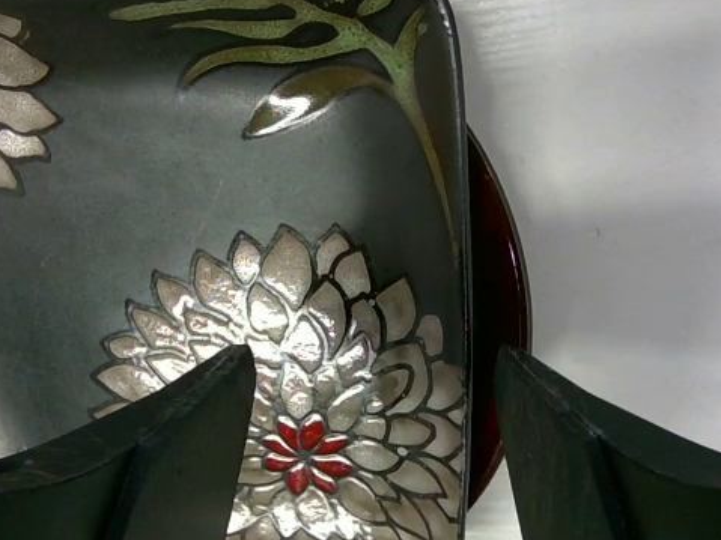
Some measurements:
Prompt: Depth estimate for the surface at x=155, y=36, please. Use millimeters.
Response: 147

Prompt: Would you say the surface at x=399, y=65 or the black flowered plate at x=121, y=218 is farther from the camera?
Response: black flowered plate at x=121, y=218

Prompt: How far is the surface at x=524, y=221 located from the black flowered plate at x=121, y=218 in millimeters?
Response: 117

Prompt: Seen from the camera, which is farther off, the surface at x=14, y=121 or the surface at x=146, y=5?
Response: surface at x=14, y=121

